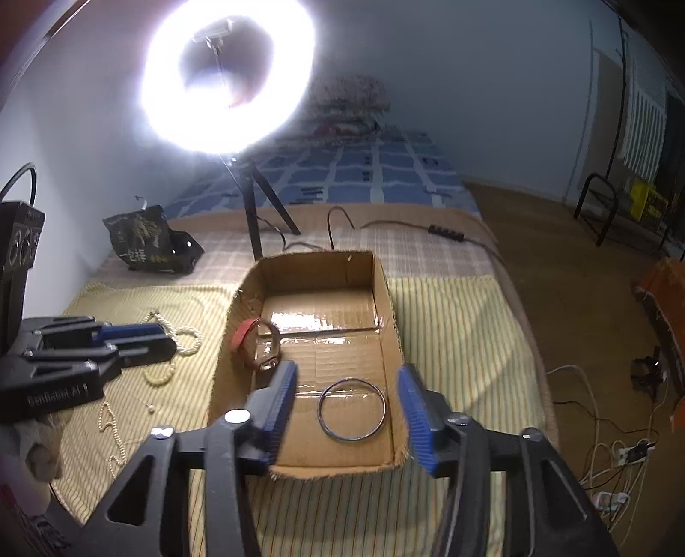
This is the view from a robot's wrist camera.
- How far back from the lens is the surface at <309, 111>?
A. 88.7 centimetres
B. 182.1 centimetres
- A
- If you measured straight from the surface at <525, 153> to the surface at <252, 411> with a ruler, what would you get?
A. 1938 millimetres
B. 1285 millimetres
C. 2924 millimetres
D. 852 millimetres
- A
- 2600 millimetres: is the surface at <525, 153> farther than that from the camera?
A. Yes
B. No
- B
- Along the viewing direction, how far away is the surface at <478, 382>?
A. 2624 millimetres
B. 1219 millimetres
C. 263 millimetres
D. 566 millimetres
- C
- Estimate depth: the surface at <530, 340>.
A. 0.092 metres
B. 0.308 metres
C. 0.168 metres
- B
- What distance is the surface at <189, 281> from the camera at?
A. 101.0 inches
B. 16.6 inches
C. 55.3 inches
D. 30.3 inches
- B
